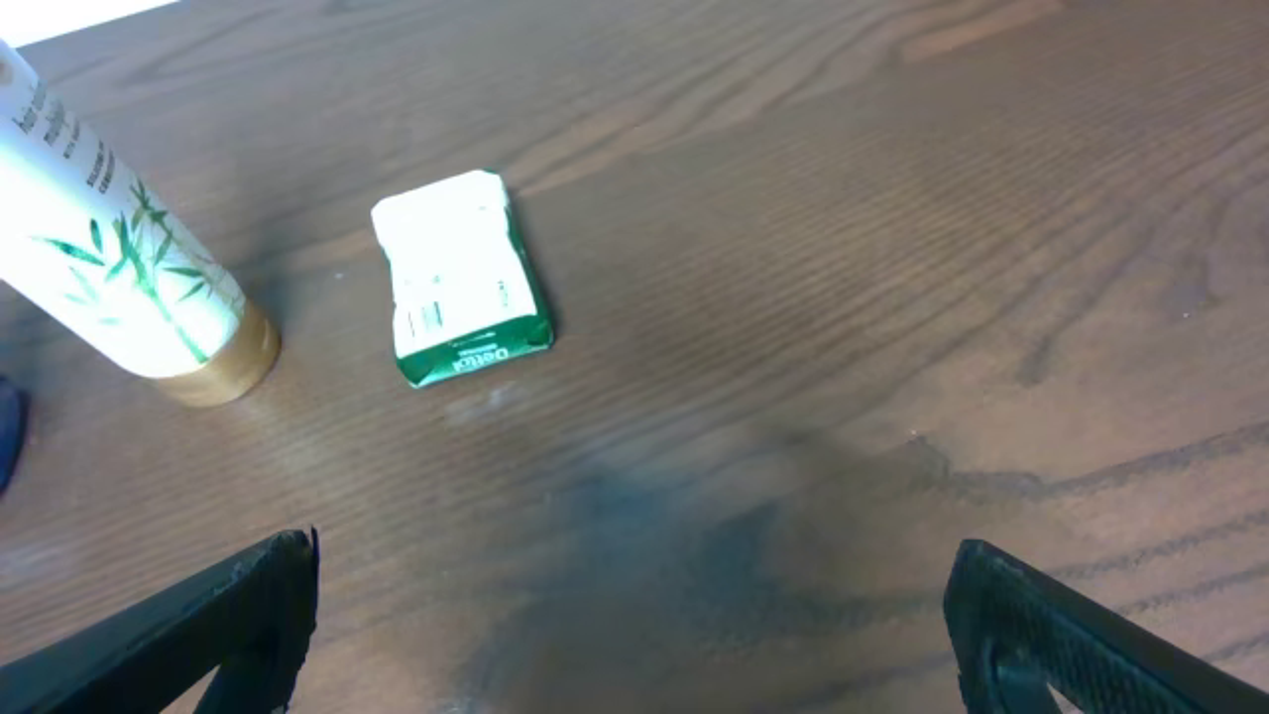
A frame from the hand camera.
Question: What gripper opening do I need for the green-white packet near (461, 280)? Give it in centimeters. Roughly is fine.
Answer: 5

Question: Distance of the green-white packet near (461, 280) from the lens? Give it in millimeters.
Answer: 244

